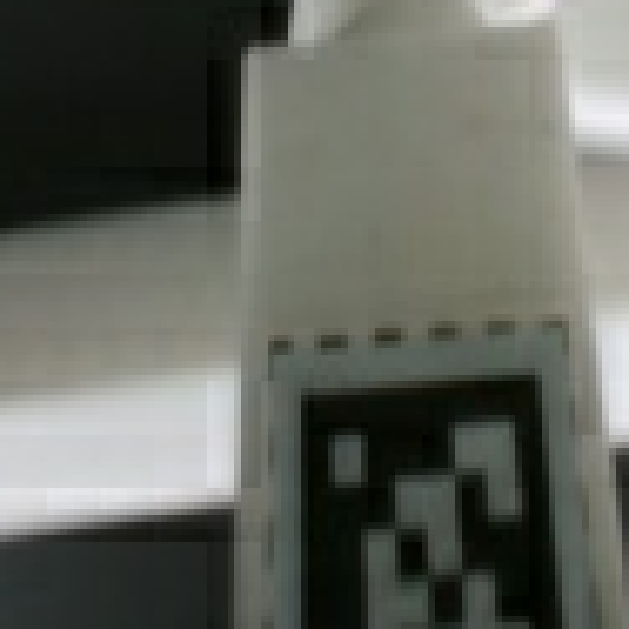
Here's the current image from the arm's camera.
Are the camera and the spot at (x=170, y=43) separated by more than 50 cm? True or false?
false
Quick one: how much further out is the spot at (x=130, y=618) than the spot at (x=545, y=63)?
about 19 cm
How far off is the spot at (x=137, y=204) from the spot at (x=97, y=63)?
about 2 cm
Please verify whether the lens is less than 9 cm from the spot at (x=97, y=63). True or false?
false
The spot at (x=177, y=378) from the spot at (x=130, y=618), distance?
about 9 cm
